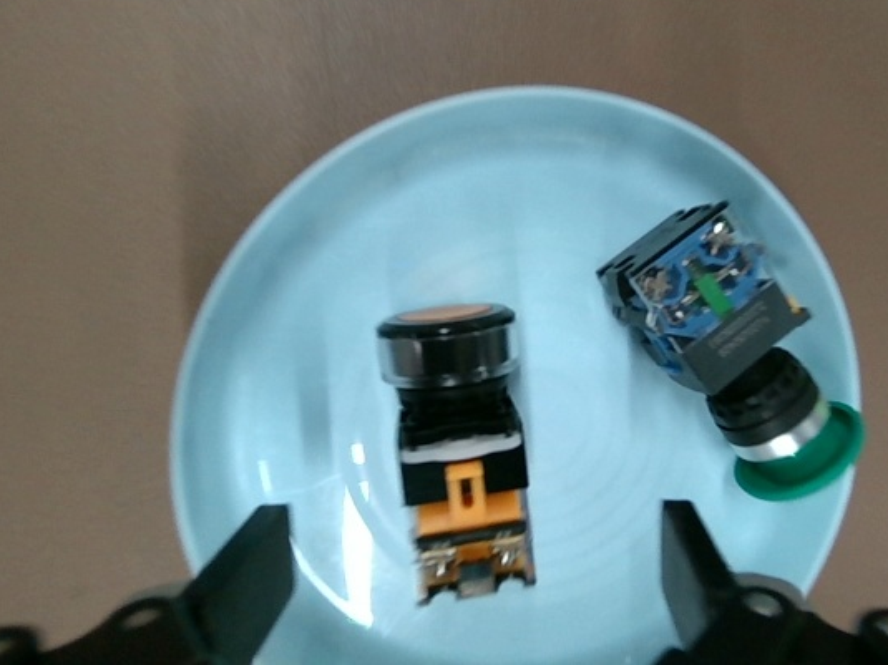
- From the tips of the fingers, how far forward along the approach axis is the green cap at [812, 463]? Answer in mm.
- About 10 mm.
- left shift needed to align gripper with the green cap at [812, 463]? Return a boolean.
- False
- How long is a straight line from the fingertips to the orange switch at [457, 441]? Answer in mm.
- Around 28 mm, I'd say.
